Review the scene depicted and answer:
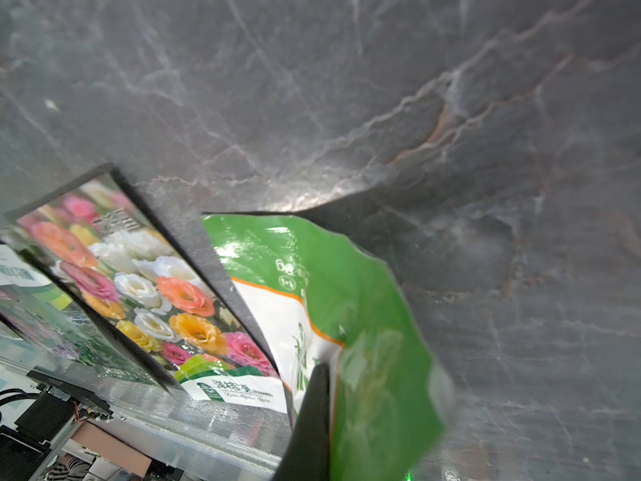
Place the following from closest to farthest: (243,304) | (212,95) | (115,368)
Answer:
1. (212,95)
2. (243,304)
3. (115,368)

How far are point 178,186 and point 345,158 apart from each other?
62mm

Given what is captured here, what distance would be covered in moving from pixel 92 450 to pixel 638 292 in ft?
3.798

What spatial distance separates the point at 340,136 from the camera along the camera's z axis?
6.5cm

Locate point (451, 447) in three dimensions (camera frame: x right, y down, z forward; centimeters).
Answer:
(7.4, 10.8, 15.2)

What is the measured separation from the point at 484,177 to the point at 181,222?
0.337ft

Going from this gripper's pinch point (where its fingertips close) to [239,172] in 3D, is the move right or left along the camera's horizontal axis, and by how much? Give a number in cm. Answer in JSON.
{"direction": "left", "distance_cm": 2.8}

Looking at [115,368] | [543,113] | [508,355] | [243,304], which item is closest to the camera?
[543,113]

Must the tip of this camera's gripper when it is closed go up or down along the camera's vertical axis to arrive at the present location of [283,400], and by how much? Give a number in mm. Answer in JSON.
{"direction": "down", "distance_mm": 53}

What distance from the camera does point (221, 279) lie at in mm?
122

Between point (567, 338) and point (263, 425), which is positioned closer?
point (567, 338)

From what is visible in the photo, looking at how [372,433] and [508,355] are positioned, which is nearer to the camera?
[372,433]

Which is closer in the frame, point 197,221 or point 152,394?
point 197,221

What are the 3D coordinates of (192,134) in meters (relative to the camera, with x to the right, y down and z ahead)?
(-0.038, -0.029, 0.079)

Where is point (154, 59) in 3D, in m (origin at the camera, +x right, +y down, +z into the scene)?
(-0.042, -0.043, 0.069)

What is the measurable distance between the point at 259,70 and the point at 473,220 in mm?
62

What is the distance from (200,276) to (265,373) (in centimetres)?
7.7

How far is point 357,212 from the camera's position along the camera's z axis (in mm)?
77

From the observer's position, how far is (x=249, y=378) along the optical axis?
0.596 feet

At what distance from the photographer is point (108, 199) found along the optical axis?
10.8 cm

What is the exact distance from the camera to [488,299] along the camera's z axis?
8.0 centimetres

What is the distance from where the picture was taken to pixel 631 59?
4.2cm

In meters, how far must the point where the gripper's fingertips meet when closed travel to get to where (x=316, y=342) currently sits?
0.015

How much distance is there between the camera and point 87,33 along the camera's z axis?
0.070 metres

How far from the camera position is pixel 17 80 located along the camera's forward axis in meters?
0.088

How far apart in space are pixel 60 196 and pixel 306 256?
11.5cm

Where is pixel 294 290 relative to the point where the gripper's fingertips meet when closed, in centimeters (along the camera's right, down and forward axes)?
(-1.3, -3.0, 0.8)
